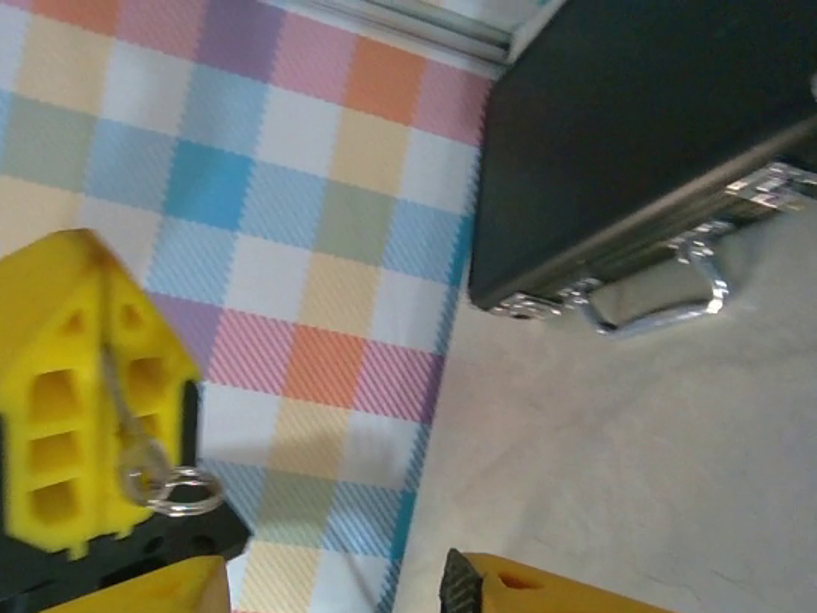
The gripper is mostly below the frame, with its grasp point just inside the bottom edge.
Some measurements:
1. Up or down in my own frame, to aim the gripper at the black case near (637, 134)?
Up.
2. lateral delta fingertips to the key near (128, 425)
4.3 cm left.
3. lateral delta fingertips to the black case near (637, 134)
16.1 cm right.
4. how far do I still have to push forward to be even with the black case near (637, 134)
About 26.6 cm.
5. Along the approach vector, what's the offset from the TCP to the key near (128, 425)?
About 3.6 cm.
